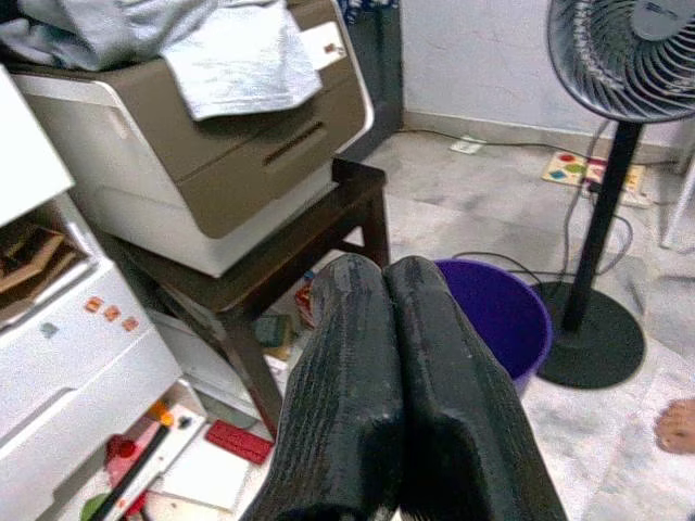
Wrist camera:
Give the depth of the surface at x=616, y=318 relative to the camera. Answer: 94cm
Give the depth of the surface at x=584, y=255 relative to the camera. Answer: 82cm
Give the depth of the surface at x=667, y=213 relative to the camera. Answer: 118cm
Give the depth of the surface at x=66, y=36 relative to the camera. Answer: 46cm
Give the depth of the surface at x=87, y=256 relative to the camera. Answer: 60cm
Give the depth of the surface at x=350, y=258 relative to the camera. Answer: 9cm
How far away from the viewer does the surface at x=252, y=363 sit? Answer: 66cm
